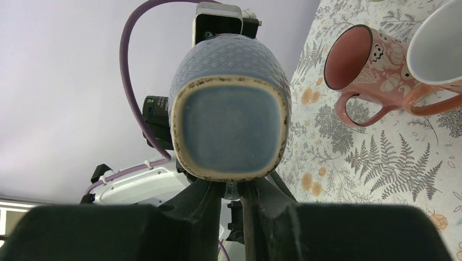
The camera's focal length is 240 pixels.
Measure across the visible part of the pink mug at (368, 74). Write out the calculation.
True size ≈ 12.9 cm
Edge pixels: (349, 28), (386, 114)
Size in the image = √((386 - 349)² + (114 - 28)²) = 94 px
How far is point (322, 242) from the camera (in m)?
0.030
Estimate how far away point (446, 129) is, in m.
0.285
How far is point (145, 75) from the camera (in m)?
0.677
